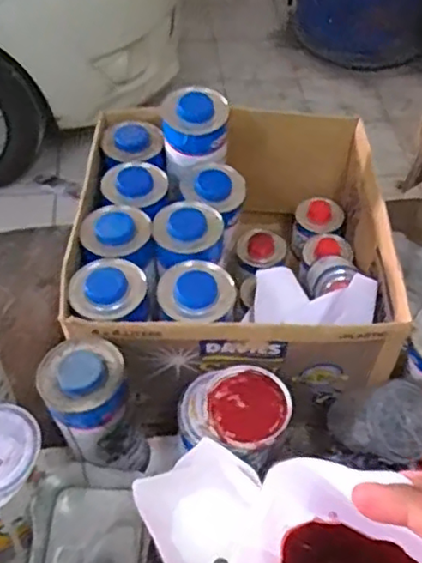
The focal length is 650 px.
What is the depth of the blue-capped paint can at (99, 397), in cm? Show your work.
Endpoints: (69, 339), (107, 467)
Physical span ≈ 14.4 cm
Span in pixels = √((107 - 69)² + (467 - 339)²) = 134 px
Depth = focal length · physical span / span in pixels = 650 · 14.4 / 134 = 69.9 cm
